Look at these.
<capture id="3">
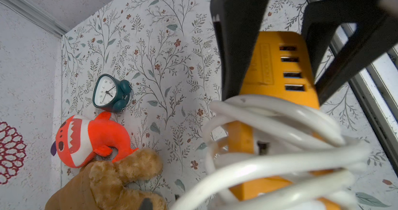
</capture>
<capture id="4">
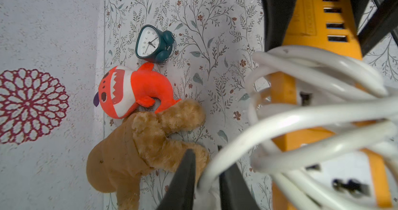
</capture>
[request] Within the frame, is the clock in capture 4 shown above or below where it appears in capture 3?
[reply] above
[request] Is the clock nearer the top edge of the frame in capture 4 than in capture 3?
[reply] yes
